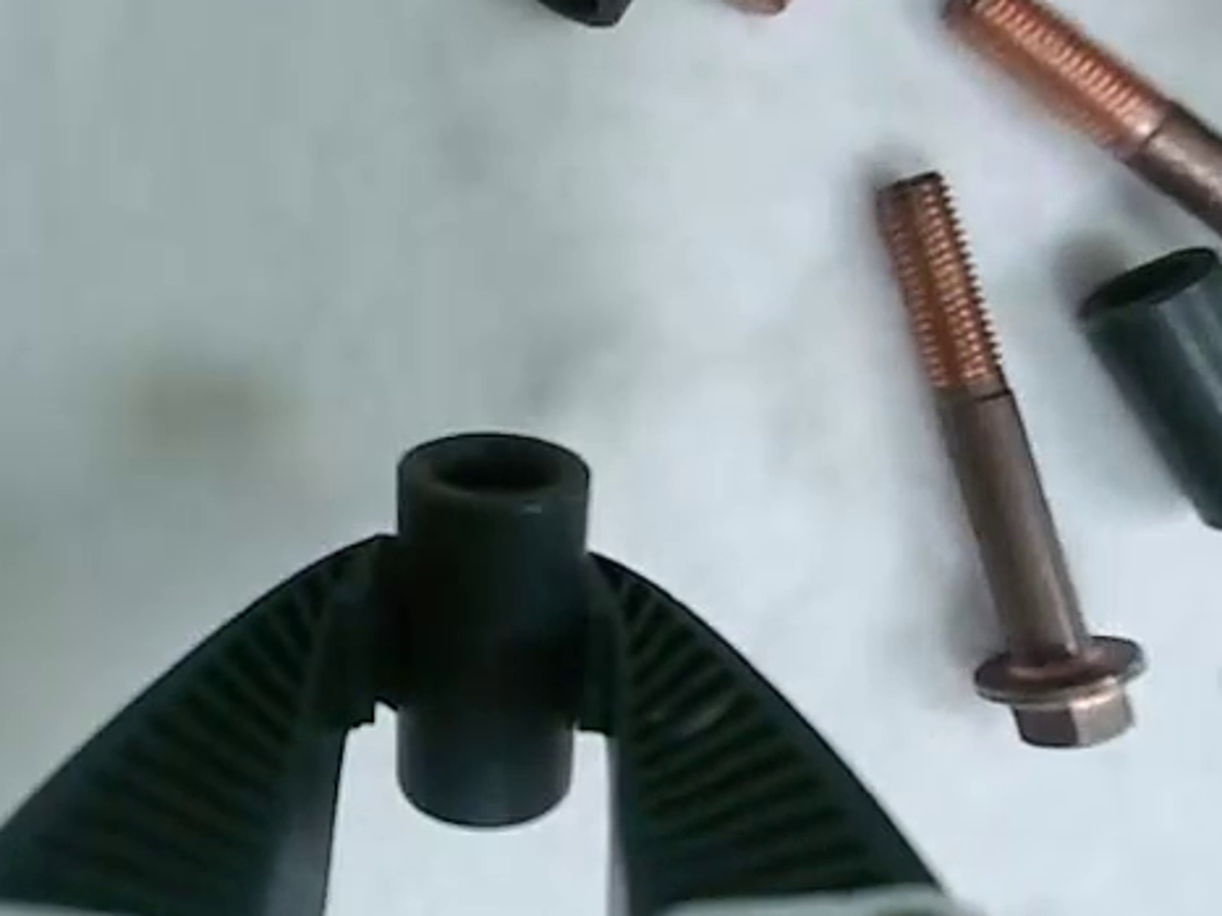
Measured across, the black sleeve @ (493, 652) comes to 2.2 cm.
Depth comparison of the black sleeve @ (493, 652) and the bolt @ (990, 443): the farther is the bolt.
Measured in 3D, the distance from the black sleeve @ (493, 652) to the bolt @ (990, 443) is 7.5 cm.
